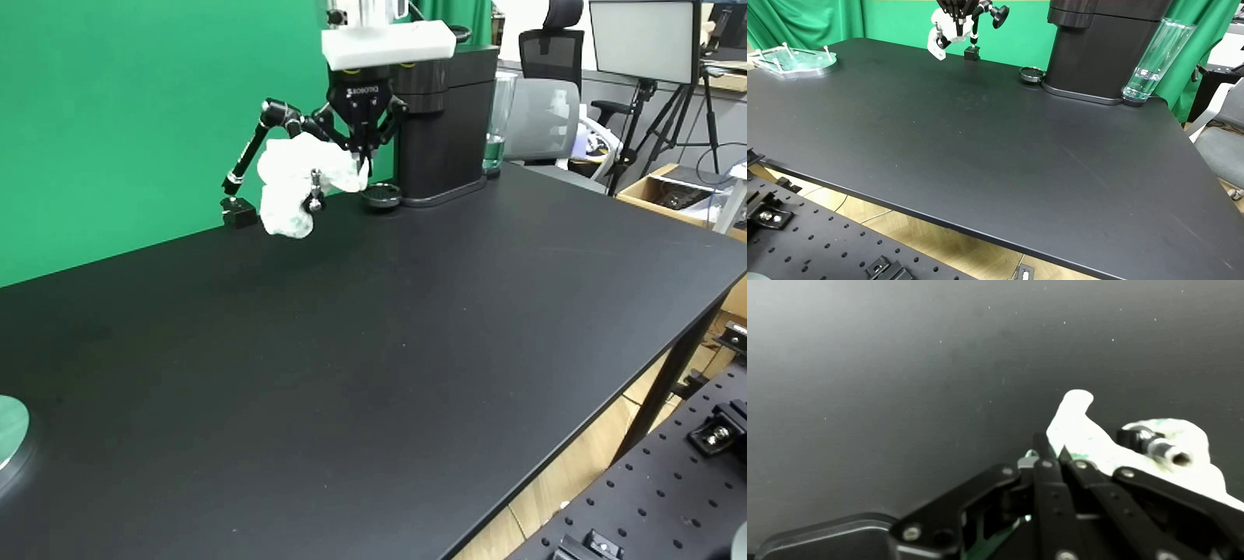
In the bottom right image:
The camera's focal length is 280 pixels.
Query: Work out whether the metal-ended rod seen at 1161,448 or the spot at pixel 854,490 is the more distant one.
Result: the spot at pixel 854,490
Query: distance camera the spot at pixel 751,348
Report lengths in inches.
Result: roughly 13.0 inches
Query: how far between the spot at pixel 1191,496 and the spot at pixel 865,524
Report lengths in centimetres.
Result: roughly 42.3 centimetres
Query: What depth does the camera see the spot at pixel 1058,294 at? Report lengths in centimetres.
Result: roughly 29.8 centimetres
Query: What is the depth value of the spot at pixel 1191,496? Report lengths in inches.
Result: roughly 4.1 inches
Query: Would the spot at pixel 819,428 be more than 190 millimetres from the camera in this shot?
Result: yes
